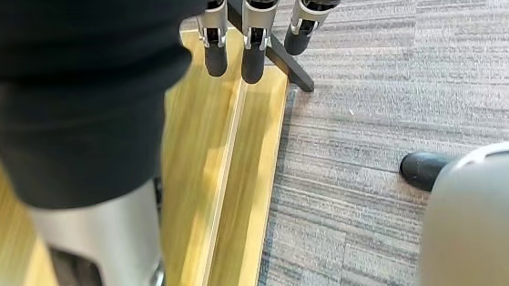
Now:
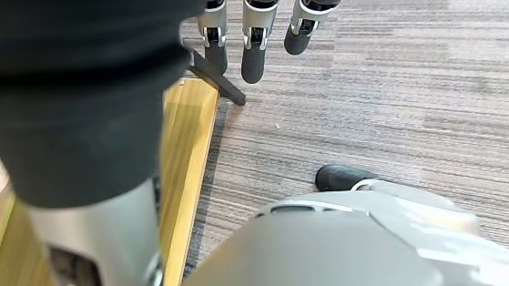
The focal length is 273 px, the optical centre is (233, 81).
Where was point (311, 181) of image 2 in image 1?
[395, 171]
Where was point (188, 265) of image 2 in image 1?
[263, 252]
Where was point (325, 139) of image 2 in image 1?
[410, 125]
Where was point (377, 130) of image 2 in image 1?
[474, 113]
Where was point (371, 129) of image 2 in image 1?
[466, 112]
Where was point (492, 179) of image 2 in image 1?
out of view
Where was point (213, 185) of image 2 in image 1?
[283, 174]
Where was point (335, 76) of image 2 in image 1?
[418, 56]
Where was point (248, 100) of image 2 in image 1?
[316, 87]
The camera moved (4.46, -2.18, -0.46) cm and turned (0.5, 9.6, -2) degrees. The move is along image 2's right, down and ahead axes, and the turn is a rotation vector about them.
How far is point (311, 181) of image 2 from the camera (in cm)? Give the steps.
In image 1: (395, 171)
Lens distortion: small
Corrected for the turn = (395, 171) rotated by (-0.5, -9.6, 2) degrees = (336, 171)
Disparity in x = 336 − 311 = 25 px
Pixels from centre = 336 − 233 = 103 px
Depth = (focal length × move right − pixels from centre × move ahead) ÷ disparity = (273 × 4.46 − 103 × (-0.46)) ÷ 25 = (1217.58 − (-47.38)) ÷ 25 = 1264.96 ÷ 25 = 50.6 cm
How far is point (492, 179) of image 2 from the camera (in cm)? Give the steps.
In image 1: out of view, so can't triangulate
Depth ≈ 42.4 cm
